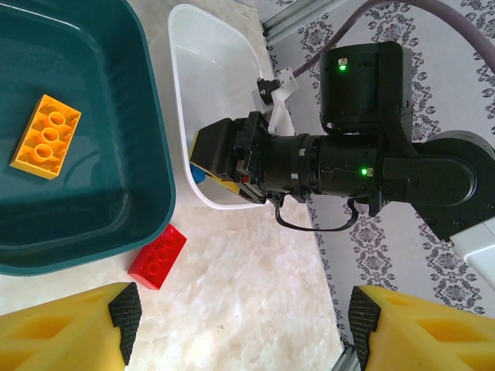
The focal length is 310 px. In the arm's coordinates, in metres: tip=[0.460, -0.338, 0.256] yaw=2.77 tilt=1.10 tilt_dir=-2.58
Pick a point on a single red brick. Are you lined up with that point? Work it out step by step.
Single red brick: pixel (157, 257)
Going straight down, the gripper lands at: (16, 293)
Gap right in the image ≈ 0.111 m
Gap up in the image ≈ 0.038 m
Image right, in the arm's axes = (cos(yaw), sin(yaw)) = (cos(2.77), sin(2.77)) = (-0.932, 0.363)
Image up, in the arm's axes = (-sin(yaw), cos(yaw)) = (-0.363, -0.932)
Move = gap right * image right + gap up * image up = 0.111 * (-0.932, 0.363) + 0.038 * (-0.363, -0.932) = (-0.117, 0.005) m
Goal = tip + move = (0.460, -0.338) + (-0.117, 0.005) = (0.343, -0.333) m
Distance to move = sqrt((-0.117)^2 + 0.005^2) = 0.117 m
Lined up (within 0.02 m)? 0.117 >= 0.02, so no
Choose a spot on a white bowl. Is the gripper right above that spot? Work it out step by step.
White bowl: pixel (202, 62)
Going straight down, the gripper lands at: (16, 293)
Gap right in the image ≈ 0.154 m
Gap up in the image ≈ 0.321 m
Image right, in the arm's axes = (cos(yaw), sin(yaw)) = (cos(2.77), sin(2.77)) = (-0.932, 0.363)
Image up, in the arm's axes = (-sin(yaw), cos(yaw)) = (-0.363, -0.932)
Move = gap right * image right + gap up * image up = 0.154 * (-0.932, 0.363) + 0.321 * (-0.363, -0.932) = (-0.260, -0.243) m
Goal = tip + move = (0.460, -0.338) + (-0.260, -0.243) = (0.200, -0.581) m
Distance to move = sqrt((-0.260)^2 + (-0.243)^2) = 0.356 m
Lined up (within 0.02 m)? 0.356 >= 0.02, so no
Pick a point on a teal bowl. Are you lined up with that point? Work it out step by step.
Teal bowl: pixel (147, 115)
Going straight down, the gripper lands at: (16, 293)
Gap right in the image ≈ 0.058 m
Gap up in the image ≈ 0.167 m
Image right, in the arm's axes = (cos(yaw), sin(yaw)) = (cos(2.77), sin(2.77)) = (-0.932, 0.363)
Image up, in the arm's axes = (-sin(yaw), cos(yaw)) = (-0.363, -0.932)
Move = gap right * image right + gap up * image up = 0.058 * (-0.932, 0.363) + 0.167 * (-0.363, -0.932) = (-0.115, -0.135) m
Goal = tip + move = (0.460, -0.338) + (-0.115, -0.135) = (0.345, -0.473) m
Distance to move = sqrt((-0.115)^2 + (-0.135)^2) = 0.177 m
Lined up (within 0.02 m)? 0.177 >= 0.02, so no
